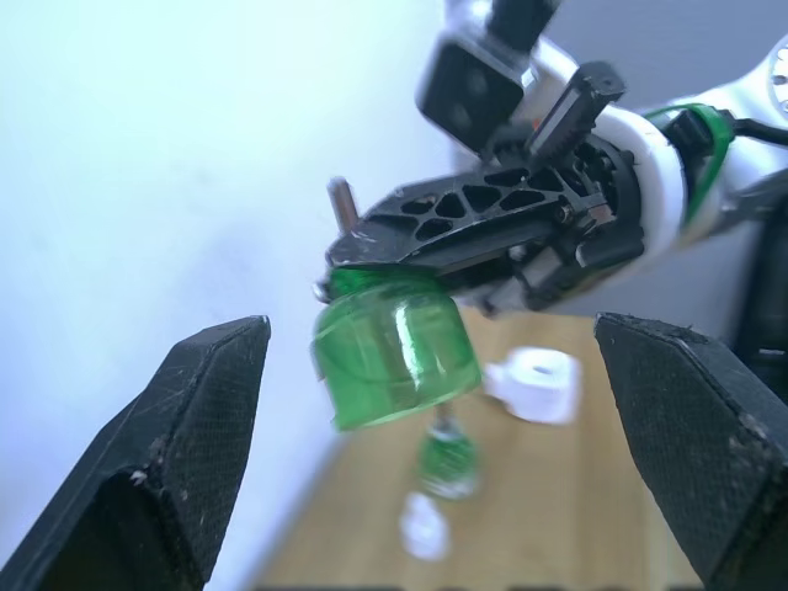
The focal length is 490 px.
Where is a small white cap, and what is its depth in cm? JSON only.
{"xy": [422, 527], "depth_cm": 35.2}
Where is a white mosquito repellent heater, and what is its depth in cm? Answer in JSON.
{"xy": [536, 383], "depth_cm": 42.6}
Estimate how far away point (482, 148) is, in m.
0.19
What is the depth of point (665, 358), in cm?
7.8
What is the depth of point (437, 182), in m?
0.13
